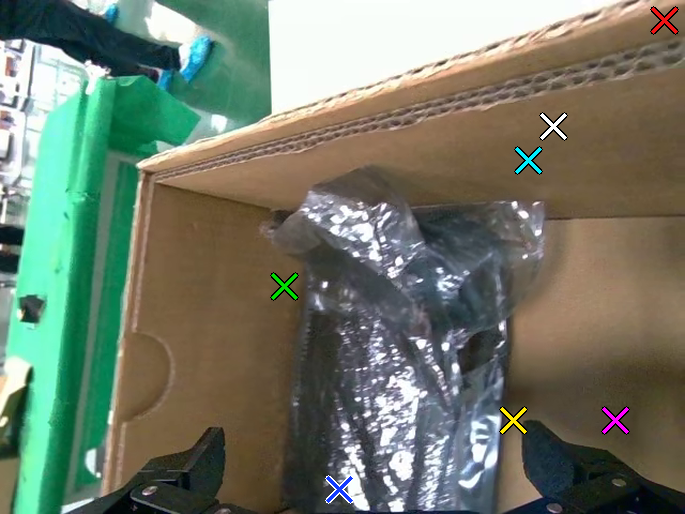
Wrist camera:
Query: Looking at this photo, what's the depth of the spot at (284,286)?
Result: 293 millimeters.
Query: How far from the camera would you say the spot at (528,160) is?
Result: 140 millimeters.
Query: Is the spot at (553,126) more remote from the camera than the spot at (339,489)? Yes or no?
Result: No.
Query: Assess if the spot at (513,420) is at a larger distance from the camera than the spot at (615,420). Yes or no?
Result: Yes.
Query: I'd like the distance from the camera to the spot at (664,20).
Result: 74 millimeters.
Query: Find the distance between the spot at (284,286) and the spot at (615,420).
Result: 203 millimeters.
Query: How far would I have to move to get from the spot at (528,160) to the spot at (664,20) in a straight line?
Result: 67 millimeters.
